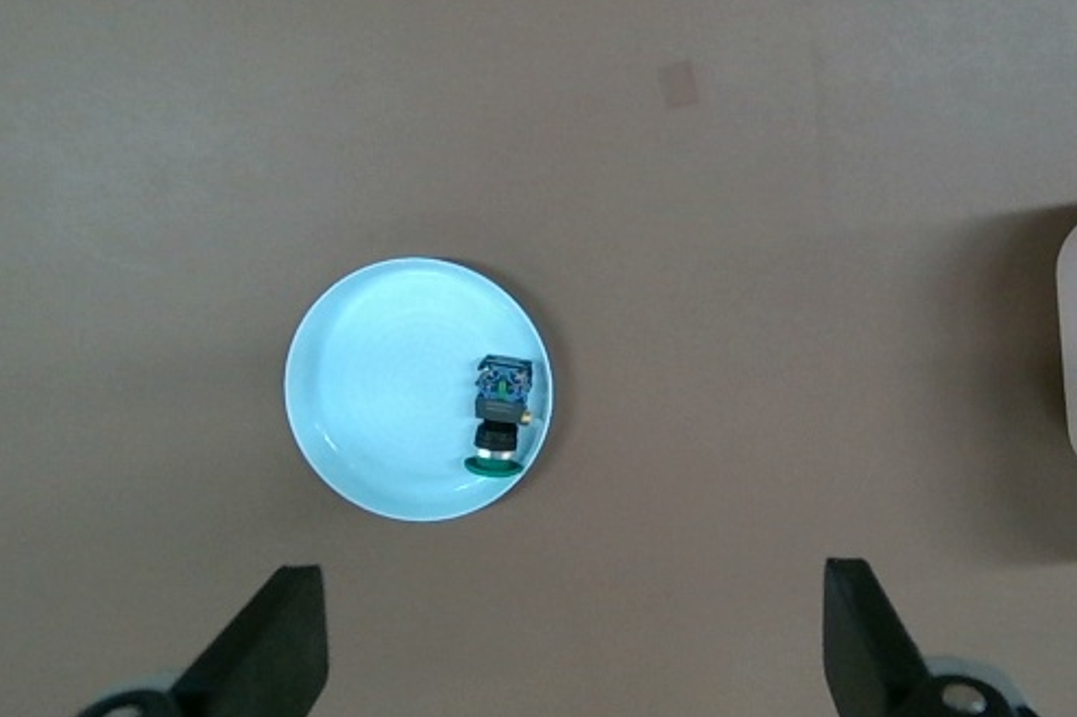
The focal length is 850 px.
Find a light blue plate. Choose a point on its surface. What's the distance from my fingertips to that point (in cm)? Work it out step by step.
Where the fingertips would meet: pixel (579, 577), depth ≈ 16.4 cm
Light blue plate: pixel (386, 356), depth ≈ 59.2 cm
Ahead = object depth − fingertip depth = 59.2 − 16.4 = 42.8 cm
Right of the fingertips ≈ -16.2 cm
Down from the fingertips ≈ 0.7 cm
Distance = √(ahead² + right² + down²) = √(42.8² + (-16.2)² + 0.7²) = 45.8 cm
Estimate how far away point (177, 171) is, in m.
0.59
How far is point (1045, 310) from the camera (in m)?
0.58
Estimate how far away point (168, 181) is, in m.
0.59
